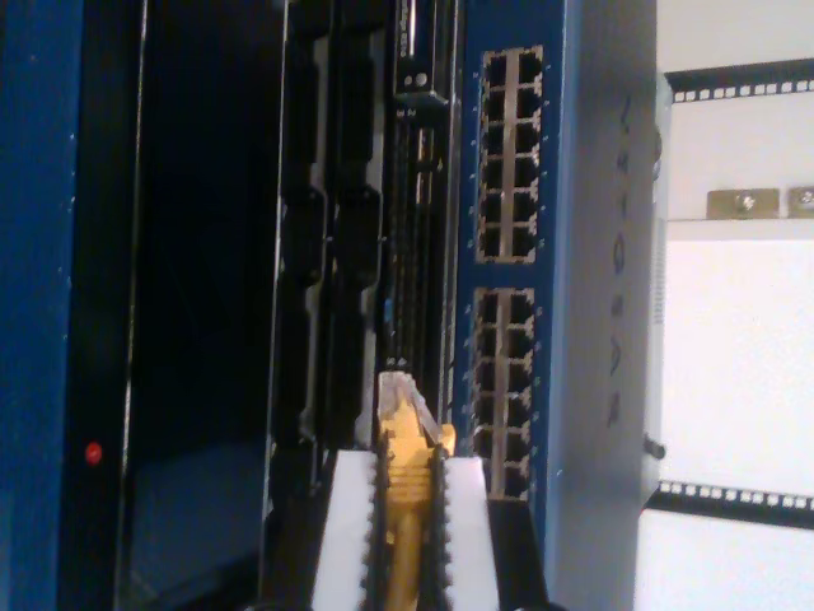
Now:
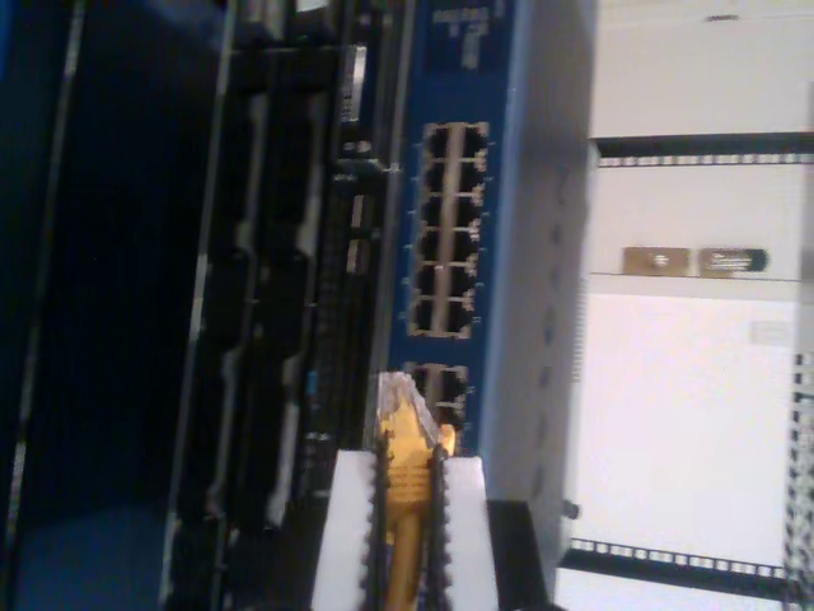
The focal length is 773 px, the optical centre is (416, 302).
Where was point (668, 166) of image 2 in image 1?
[746, 97]
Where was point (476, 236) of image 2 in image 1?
[537, 160]
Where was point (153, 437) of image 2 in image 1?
[245, 371]
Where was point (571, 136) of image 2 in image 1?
[634, 58]
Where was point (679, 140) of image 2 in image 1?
[757, 69]
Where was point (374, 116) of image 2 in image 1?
[431, 49]
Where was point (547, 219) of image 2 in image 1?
[611, 144]
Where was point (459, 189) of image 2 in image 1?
[518, 115]
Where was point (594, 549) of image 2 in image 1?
[683, 491]
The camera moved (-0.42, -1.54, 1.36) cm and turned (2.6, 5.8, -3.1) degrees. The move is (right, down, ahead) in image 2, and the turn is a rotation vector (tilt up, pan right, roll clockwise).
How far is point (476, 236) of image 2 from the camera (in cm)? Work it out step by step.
Same point in image 1: (537, 160)
Lens distortion: small
With the camera's turn undone = (537, 160) rotated by (-2.6, -5.8, 3.1) degrees = (464, 202)
Disparity in y = 202 - 236 = -34 px
Pixels from centre = 202 - 302 = -100 px
Depth = (focal length × move down - pixels from centre × move ahead) / disparity = (773 × (-1.54) - (-100) × 1.36) / (-34) = (-1190.42 - (-136)) / (-34) = -1054.42 / (-34) = 31.0 cm
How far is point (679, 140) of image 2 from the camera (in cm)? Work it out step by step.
Same point in image 1: (757, 69)
Lens distortion: small
With the camera's turn undone = (757, 69) rotated by (-2.6, -5.8, 3.1) degrees = (674, 131)
Disparity in y = 131 - 140 = -9 px, too small to triangulate
Estimated depth ≈ 100.9 cm
